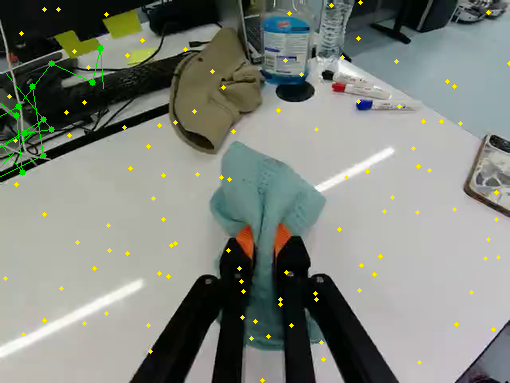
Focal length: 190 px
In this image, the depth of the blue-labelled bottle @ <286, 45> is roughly 0.380 m.
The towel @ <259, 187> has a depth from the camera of 0.160 m.
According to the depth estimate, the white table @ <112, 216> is 0.298 m from the camera.
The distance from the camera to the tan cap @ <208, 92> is 0.406 m.
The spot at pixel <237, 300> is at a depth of 0.107 m.
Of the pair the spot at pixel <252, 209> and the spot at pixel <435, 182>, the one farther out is the spot at pixel <435, 182>.
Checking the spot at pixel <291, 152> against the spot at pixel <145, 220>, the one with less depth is the spot at pixel <145, 220>.
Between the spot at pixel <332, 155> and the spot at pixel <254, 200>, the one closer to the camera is the spot at pixel <254, 200>.
